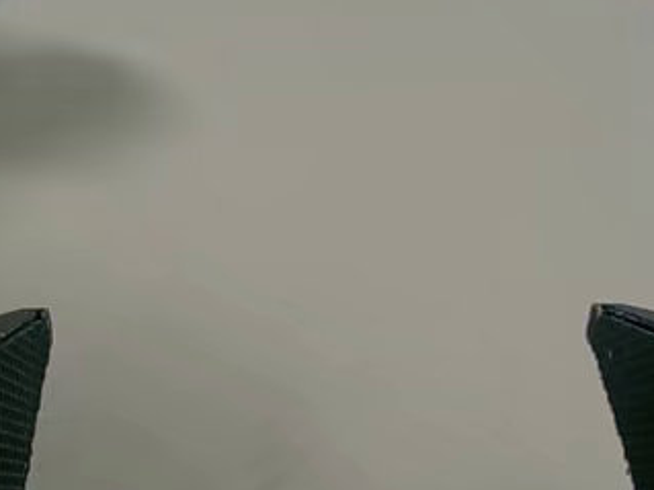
Question: hey which is further back, pixel (21, 378) or pixel (130, 83)
Answer: pixel (130, 83)

Question: hey which is further back, pixel (605, 351) or pixel (259, 474)
Answer: pixel (259, 474)

Question: Determine whether pixel (652, 374) is positioned at a distance of less than 0.17 m from the camera.
Answer: yep

Question: What depth would a depth sensor at the camera report for pixel (638, 404)?
Answer: 0.096 m

